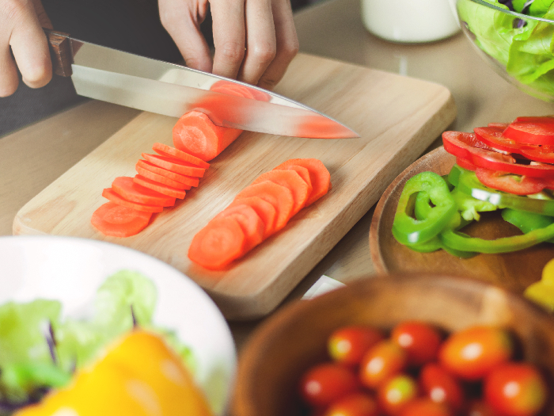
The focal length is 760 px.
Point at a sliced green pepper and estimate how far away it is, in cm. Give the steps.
Position in the image: (433, 214)
Edge pixels: (404, 244), (440, 177)
Apparent span = √((440 - 404)² + (244 - 177)²) = 76 px
True span ≈ 4.3 cm
Distance from the camera = focal length × true span / apparent span = 760 × 4.3 / 76 = 43.0 cm
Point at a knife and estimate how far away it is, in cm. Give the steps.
Position in the image: (182, 91)
Edge pixels: (51, 55), (358, 136)
Apparent span = √((358 - 51)² + (136 - 55)²) = 318 px
True span ≈ 21.6 cm
Distance from the camera = focal length × true span / apparent span = 760 × 21.6 / 318 = 51.6 cm
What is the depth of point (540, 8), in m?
0.495
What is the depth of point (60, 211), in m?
0.499
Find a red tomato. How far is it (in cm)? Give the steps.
Position in the image: (476, 351)
Edge pixels: (440, 361), (512, 341)
Apparent span = √((512 - 440)² + (361 - 341)²) = 75 px
True span ≈ 3.1 cm
Distance from the camera = focal length × true span / apparent span = 760 × 3.1 / 75 = 31.4 cm
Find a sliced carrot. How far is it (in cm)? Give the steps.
Position in the image: (202, 135)
Edge pixels: (173, 130), (233, 141)
Apparent span = √((233 - 173)² + (141 - 130)²) = 61 px
True span ≈ 4.1 cm
Distance from the camera = focal length × true span / apparent span = 760 × 4.1 / 61 = 51.1 cm
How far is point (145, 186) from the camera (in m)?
0.487
